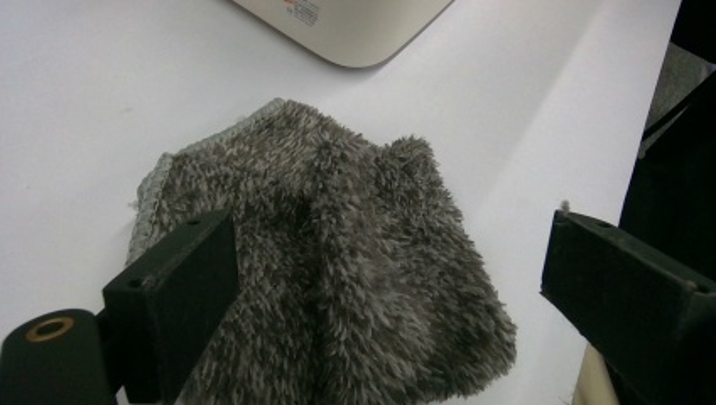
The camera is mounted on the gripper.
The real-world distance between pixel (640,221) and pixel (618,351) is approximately twenty-nine centimetres.
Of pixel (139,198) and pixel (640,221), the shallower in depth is pixel (139,198).
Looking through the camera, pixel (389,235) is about fourteen centimetres away.
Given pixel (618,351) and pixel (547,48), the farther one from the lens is pixel (547,48).
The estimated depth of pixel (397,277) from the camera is twelve centimetres.
